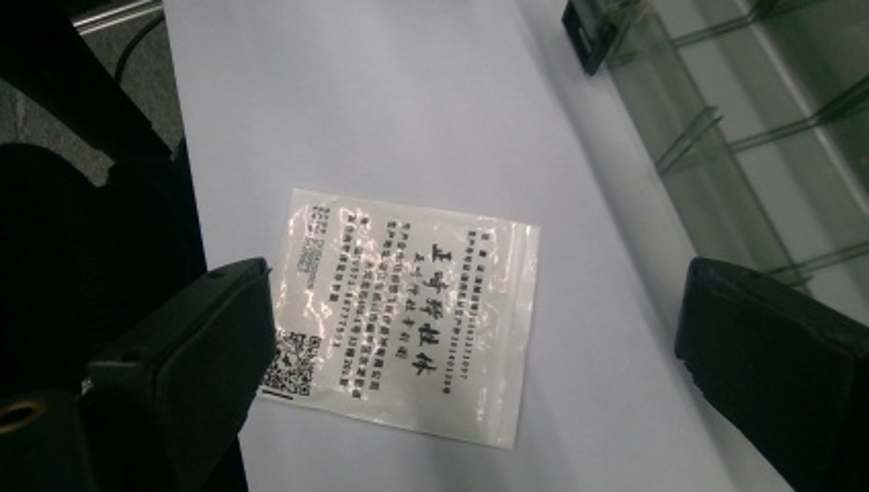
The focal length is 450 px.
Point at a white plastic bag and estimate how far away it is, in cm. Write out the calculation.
Pixel: (402, 281)
Opposite edges: (383, 423), (414, 208)
Size in the image = sqrt((414 - 383)^2 + (423 - 208)^2) = 217 px
Actual size: about 7.7 cm
Depth = focal length * actual size / size in the image = 450 * 7.7 / 217 = 16.0 cm
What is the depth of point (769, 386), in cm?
6.5
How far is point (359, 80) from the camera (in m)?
0.185
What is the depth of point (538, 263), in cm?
16.1
